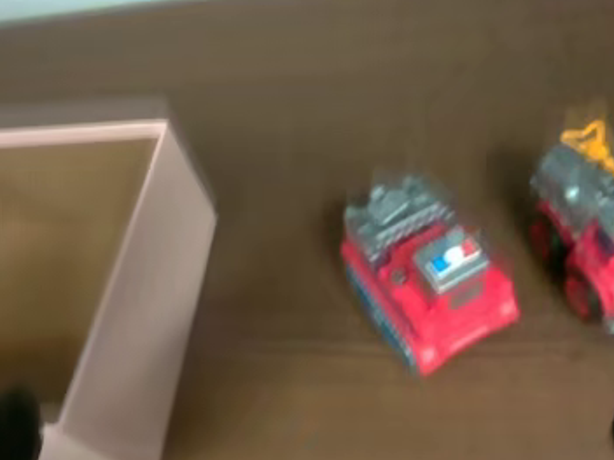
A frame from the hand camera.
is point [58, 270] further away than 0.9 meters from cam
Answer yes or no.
No

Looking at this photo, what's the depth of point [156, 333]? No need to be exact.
Estimated at 33 centimeters.

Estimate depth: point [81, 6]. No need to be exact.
It's about 63 centimeters away.

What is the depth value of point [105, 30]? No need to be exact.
It's about 61 centimeters away.

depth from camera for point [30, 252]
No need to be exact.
The depth is 44 centimeters.

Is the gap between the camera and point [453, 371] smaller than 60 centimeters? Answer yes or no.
Yes

